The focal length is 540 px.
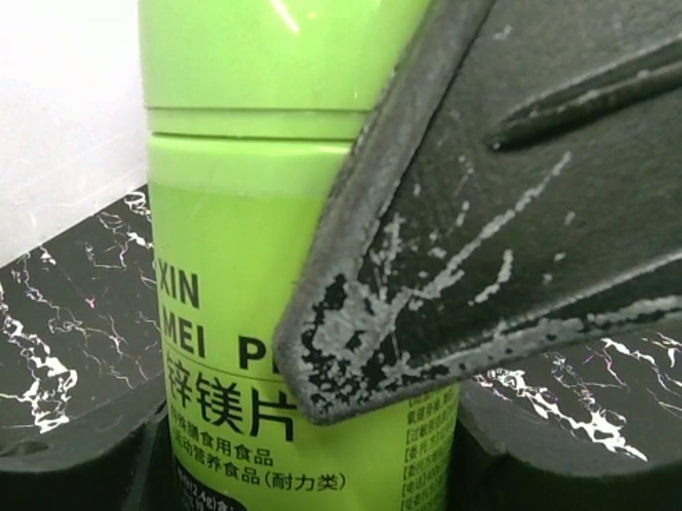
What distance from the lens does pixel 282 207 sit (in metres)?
0.066

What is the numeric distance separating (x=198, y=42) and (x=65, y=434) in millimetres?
59

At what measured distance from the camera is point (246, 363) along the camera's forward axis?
7.2cm

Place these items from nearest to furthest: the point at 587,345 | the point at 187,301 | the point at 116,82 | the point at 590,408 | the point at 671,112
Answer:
1. the point at 671,112
2. the point at 187,301
3. the point at 590,408
4. the point at 587,345
5. the point at 116,82

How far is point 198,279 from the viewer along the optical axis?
7.2 centimetres

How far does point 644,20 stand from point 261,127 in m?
0.039

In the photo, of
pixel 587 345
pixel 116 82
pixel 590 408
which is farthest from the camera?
pixel 116 82

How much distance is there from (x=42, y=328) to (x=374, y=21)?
62.1 centimetres

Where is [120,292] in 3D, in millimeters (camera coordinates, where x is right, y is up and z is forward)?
(-253, -42, 607)

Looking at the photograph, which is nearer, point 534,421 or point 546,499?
point 546,499

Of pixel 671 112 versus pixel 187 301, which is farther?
pixel 187 301

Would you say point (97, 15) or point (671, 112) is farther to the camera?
point (97, 15)

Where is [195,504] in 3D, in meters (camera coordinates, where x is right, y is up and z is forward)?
(-0.024, -0.040, 0.084)

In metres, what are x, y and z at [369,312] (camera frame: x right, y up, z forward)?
(0.003, -0.006, 0.060)

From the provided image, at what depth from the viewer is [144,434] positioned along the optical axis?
0.268 ft

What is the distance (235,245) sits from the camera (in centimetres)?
6.8

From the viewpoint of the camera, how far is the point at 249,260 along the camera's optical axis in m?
0.068

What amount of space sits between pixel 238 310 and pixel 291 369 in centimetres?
1.2

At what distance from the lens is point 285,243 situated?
6.7cm

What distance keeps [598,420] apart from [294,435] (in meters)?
0.501

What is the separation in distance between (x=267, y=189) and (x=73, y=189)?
678 mm

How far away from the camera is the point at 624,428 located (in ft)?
1.596

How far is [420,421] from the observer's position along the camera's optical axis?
80mm
